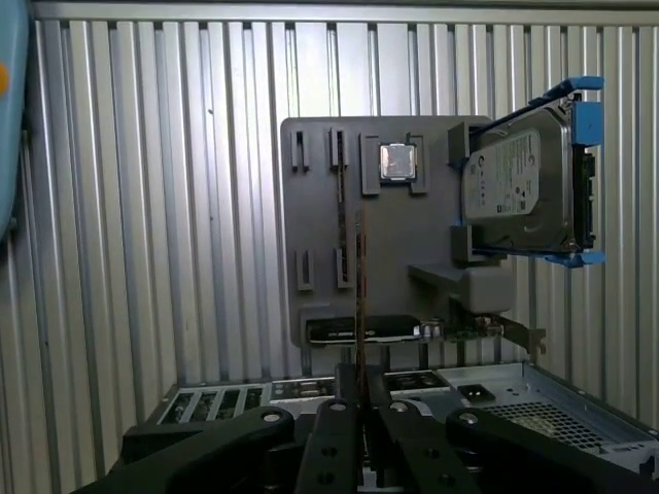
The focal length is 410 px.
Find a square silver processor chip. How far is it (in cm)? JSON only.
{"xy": [396, 159], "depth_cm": 37.4}
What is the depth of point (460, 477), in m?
0.075
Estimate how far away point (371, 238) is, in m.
0.387
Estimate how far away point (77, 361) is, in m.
0.372
